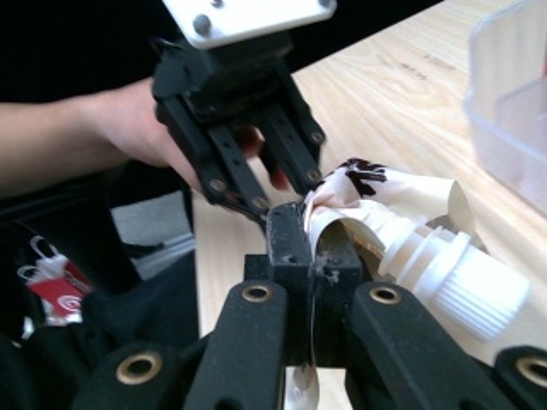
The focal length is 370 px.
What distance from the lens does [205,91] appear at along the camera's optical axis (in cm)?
18.4

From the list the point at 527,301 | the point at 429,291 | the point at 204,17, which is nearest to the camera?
the point at 429,291

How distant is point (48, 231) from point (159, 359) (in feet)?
1.392

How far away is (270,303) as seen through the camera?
6.7 centimetres

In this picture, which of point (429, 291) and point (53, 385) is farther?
point (53, 385)

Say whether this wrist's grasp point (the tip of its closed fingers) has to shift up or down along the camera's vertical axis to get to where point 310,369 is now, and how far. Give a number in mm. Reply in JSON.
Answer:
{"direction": "down", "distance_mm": 29}

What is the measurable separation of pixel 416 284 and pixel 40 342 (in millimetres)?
365

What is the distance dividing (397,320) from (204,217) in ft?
0.964

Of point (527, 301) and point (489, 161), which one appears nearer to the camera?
point (527, 301)

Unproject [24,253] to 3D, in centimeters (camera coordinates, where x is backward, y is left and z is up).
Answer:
(-117.6, 80.7, -15.8)

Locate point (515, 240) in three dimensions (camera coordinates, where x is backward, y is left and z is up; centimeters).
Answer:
(-21.7, -13.9, -2.0)

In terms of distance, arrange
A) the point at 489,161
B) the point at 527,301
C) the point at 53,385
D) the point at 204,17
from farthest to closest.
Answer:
the point at 53,385, the point at 489,161, the point at 527,301, the point at 204,17

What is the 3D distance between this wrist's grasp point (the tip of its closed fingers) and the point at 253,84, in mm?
116

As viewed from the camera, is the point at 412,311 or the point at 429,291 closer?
the point at 412,311

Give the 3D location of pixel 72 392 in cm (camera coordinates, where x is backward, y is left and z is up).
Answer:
(-27.4, 15.1, -14.1)

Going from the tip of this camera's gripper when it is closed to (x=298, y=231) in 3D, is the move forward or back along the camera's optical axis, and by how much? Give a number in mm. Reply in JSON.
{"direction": "back", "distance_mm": 22}

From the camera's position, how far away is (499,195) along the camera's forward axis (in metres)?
0.243

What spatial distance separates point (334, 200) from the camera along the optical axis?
0.110m

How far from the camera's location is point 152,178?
137.3 centimetres

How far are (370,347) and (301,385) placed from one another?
0.028 meters

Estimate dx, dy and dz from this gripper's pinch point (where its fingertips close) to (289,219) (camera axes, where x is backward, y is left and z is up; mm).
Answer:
(15, 1, 3)

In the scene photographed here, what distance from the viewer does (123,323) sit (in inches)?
12.49

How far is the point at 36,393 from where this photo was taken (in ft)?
0.835

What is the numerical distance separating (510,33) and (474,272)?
0.205 m

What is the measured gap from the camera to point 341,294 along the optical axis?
7.6 cm

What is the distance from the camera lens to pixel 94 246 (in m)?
0.431

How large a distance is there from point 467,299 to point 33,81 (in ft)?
3.915
